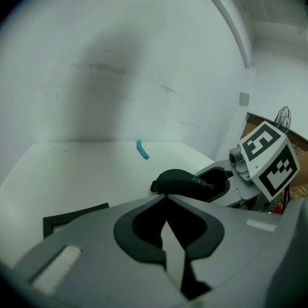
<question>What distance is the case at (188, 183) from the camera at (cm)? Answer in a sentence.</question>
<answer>From the viewpoint of this photo, the case at (188, 183) is 14.5 cm away.</answer>
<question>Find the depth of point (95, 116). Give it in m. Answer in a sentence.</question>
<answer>The depth of point (95, 116) is 0.294 m.</answer>
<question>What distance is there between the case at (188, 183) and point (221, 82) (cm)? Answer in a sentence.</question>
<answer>Taking depth into account, the case at (188, 183) and point (221, 82) are 93.8 cm apart.</answer>
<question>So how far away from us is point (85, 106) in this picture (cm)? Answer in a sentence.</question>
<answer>From where the picture was taken, point (85, 106) is about 26.0 cm away.</answer>
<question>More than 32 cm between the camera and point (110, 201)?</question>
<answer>Nope</answer>
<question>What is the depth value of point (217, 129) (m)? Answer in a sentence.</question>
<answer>The camera sees point (217, 129) at a depth of 0.830 m.</answer>
